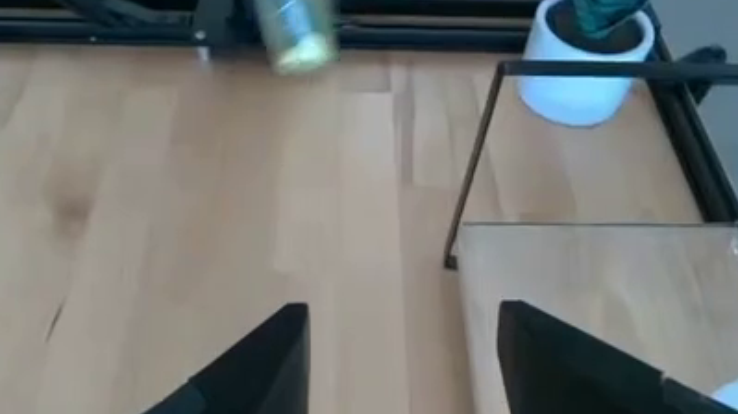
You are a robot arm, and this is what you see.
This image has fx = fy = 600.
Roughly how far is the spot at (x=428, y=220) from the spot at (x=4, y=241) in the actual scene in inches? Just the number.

12.6

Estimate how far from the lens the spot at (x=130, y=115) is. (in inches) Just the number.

20.5

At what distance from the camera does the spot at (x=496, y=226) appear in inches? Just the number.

16.0

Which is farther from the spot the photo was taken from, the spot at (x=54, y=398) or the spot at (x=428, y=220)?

spot at (x=428, y=220)

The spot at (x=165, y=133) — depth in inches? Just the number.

20.0

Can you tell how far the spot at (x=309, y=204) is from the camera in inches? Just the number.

18.5

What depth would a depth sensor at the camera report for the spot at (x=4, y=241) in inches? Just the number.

17.2

